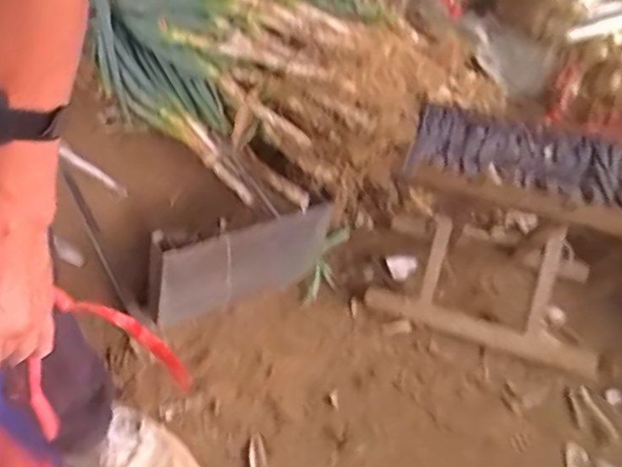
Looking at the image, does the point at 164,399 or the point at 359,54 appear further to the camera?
the point at 359,54

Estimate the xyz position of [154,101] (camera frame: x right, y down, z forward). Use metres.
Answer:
(-0.334, -0.281, 1.258)

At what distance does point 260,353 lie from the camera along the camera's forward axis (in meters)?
0.884

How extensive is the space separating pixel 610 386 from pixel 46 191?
79.4cm

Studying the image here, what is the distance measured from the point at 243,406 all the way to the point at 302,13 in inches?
30.26

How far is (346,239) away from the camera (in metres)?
1.140

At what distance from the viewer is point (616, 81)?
5.206 ft

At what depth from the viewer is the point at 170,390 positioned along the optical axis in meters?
0.799

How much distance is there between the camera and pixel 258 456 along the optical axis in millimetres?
755

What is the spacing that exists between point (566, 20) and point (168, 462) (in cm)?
151.7

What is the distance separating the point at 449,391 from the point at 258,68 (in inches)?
27.75

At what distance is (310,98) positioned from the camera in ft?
3.896

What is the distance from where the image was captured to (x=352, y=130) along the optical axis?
1172 mm

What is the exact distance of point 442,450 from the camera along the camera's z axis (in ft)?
2.711

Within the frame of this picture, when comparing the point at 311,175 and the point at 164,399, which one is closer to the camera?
the point at 164,399

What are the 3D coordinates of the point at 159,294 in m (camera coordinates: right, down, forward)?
(-0.208, 0.084, 0.813)

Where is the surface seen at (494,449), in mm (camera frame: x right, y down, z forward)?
(226, 277, 843)

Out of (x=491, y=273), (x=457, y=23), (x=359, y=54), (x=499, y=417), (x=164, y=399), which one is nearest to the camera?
(x=164, y=399)

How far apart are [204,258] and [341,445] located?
294 millimetres

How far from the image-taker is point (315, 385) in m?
0.846

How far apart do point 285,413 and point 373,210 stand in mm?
463

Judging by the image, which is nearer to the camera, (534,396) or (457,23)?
(534,396)

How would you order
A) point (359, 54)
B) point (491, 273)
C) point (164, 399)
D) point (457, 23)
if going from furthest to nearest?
point (457, 23) → point (359, 54) → point (491, 273) → point (164, 399)
